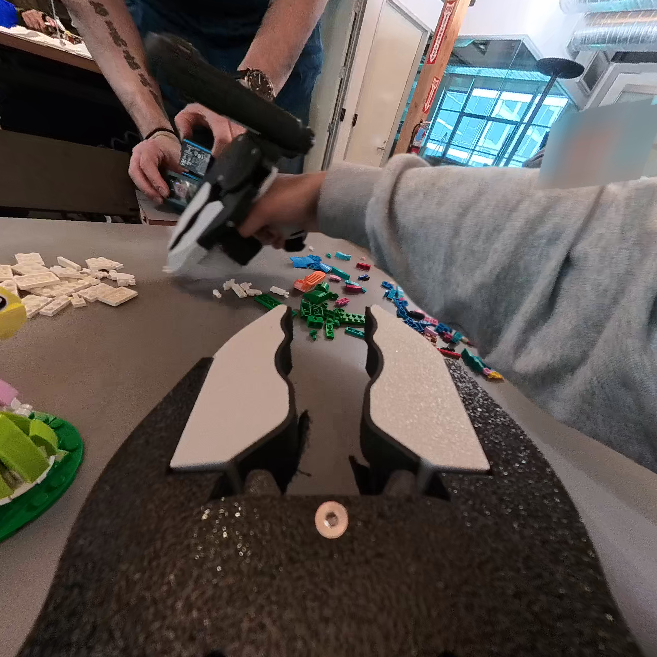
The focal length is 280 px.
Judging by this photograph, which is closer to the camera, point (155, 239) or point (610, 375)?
point (610, 375)

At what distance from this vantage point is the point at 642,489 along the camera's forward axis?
0.749ft

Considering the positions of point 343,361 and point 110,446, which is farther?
point 343,361

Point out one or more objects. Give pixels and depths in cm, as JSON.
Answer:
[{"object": "grey table", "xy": [106, 355], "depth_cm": 19.5}]

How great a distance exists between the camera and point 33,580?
0.347 ft

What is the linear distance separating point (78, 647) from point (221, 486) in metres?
0.027

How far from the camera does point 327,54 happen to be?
3699 mm

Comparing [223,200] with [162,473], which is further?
[223,200]

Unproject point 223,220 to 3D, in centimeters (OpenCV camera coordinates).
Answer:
(-8.9, -9.1, 23.4)

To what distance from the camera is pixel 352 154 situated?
4.385 meters

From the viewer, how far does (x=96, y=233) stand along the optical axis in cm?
32.5

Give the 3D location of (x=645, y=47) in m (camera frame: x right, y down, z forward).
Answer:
(3.878, -3.443, 3.372)

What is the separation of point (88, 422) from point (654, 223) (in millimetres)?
321

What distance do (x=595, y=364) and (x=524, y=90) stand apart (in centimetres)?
634.0

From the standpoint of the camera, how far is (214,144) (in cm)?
39.6

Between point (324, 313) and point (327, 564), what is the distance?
0.887 ft

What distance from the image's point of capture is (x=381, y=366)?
9.0cm

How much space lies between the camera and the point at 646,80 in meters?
3.914
